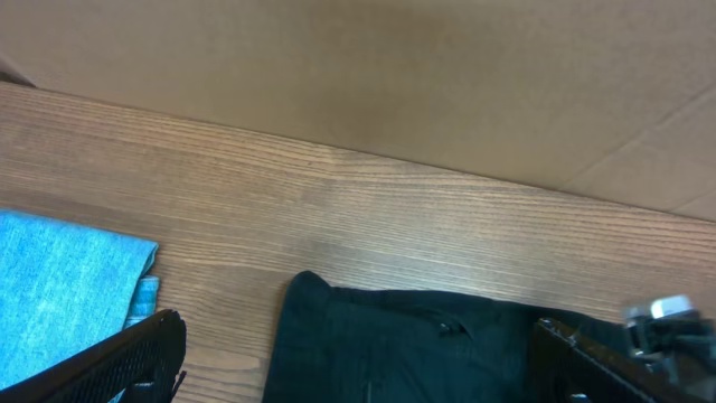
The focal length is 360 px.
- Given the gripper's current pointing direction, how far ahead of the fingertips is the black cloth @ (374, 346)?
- About 7.6 in.
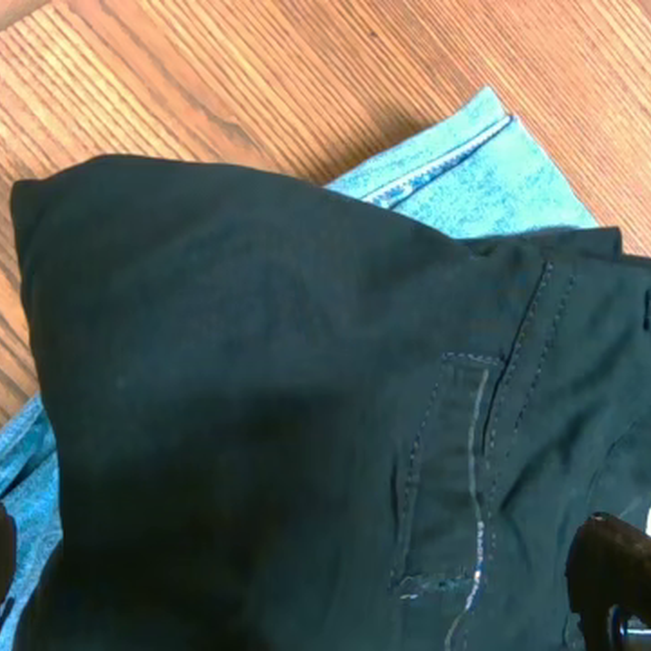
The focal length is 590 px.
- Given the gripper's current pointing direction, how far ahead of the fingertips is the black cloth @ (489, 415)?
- About 3.1 in.
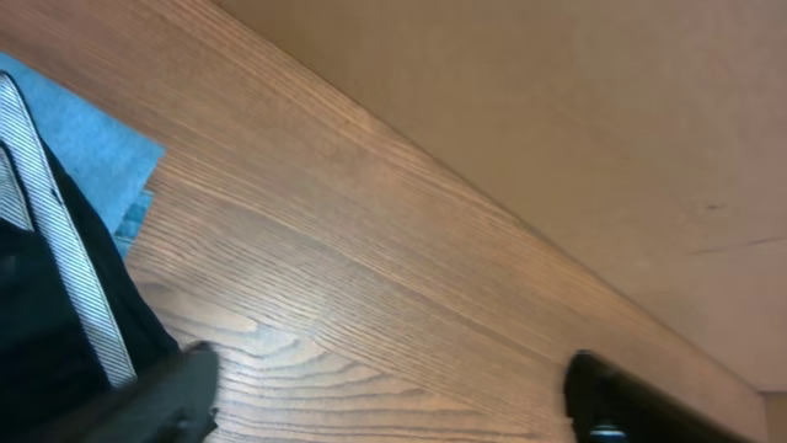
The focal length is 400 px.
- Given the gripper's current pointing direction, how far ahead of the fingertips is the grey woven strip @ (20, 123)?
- About 6.0 in.
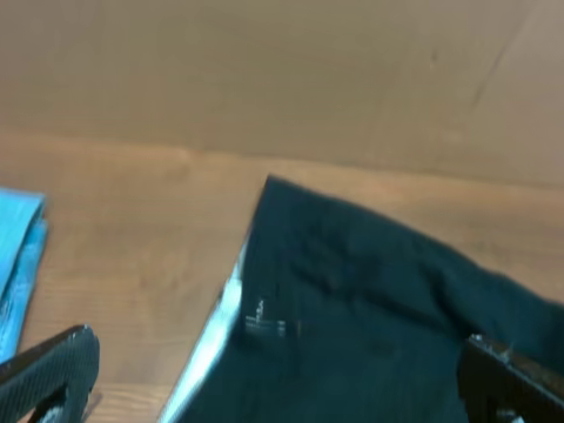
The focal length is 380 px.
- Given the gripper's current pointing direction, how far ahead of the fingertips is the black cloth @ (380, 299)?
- About 11.1 in.
